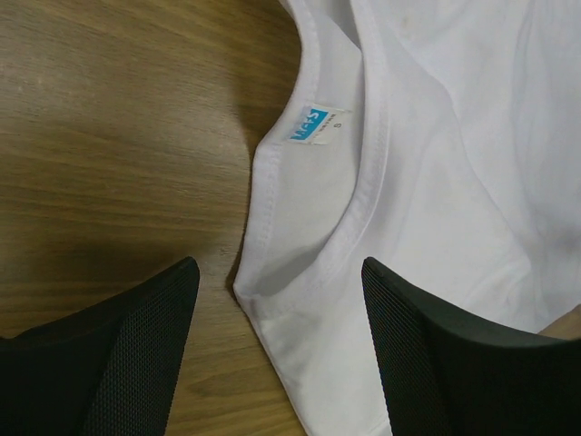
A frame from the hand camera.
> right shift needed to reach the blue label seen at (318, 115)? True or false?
True
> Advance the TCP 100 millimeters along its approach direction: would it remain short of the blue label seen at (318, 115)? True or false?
False
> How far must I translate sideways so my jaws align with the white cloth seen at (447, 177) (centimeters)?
11.2 centimeters right
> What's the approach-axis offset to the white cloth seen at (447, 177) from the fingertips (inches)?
3.9 inches
